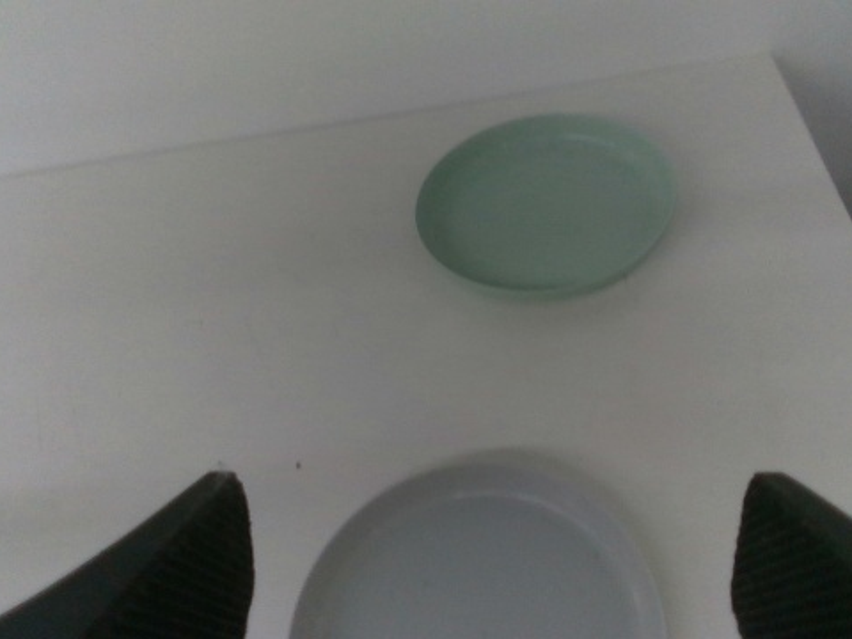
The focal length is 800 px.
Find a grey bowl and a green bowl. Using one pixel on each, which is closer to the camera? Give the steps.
Grey bowl: at (478, 554), depth ≈ 41.9 cm
Green bowl: at (547, 201), depth ≈ 59.4 cm
Depths: 41.9 < 59.4
Closer: grey bowl
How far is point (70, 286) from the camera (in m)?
0.628
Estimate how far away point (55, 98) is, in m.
0.678
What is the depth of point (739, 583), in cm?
11.6
